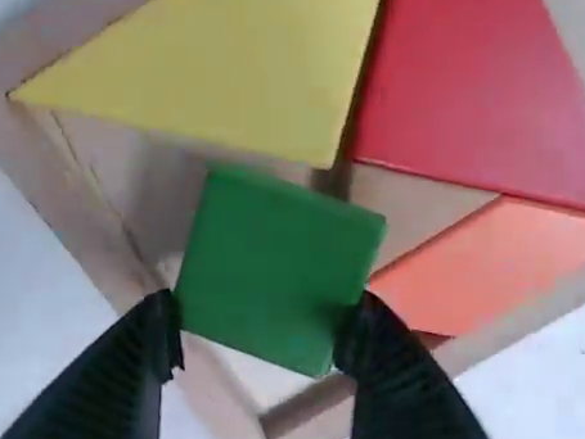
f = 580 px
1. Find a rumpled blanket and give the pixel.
No rumpled blanket in view, so I can't say.
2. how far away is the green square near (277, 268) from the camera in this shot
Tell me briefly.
121 millimeters from the camera.
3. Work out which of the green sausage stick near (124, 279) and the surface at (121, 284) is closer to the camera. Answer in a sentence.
I can't answer that: there isn't a green sausage stick in the photo.
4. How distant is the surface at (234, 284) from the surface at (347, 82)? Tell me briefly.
Roughly 51 millimeters.
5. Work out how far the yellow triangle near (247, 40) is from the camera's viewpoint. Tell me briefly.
Maybe 126 millimeters.
